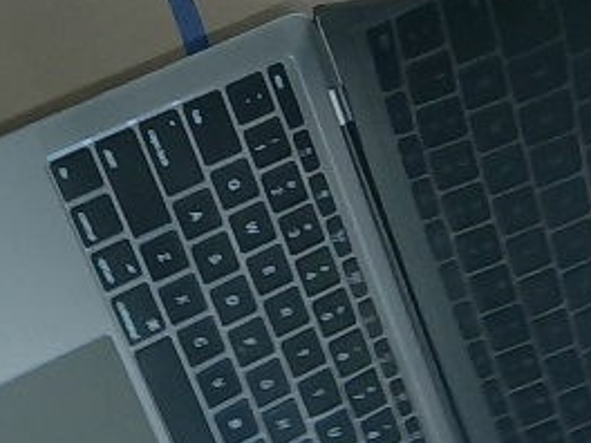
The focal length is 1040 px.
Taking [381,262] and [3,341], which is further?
[381,262]

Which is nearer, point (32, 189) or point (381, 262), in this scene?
point (32, 189)

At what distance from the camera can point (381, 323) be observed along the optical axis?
17.58 inches

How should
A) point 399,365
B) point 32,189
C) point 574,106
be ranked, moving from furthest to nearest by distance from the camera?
point 399,365
point 32,189
point 574,106

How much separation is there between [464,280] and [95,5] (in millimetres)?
175

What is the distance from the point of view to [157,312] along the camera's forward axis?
409 mm

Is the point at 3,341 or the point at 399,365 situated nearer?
the point at 3,341

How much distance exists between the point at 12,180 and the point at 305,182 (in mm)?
118

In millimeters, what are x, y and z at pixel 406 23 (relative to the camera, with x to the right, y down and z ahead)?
(36, -65, 350)

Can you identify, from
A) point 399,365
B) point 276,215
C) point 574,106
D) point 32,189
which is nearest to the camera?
point 574,106

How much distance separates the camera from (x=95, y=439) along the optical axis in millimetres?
407

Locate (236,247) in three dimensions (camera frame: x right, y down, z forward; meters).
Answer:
(-0.024, 0.010, 0.419)

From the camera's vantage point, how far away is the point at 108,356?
0.404m

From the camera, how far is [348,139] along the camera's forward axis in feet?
1.408

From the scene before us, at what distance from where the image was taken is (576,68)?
259 millimetres

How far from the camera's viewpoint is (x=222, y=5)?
40.8 centimetres

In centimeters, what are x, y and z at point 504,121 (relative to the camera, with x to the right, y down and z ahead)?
(6.0, -2.9, 31.1)

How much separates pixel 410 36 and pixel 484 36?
56mm

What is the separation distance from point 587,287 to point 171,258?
0.547 ft

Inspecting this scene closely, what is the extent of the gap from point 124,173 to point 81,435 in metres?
0.105

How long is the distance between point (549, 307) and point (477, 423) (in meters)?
0.132

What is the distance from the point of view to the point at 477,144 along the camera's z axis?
0.337m

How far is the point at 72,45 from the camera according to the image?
1.276ft
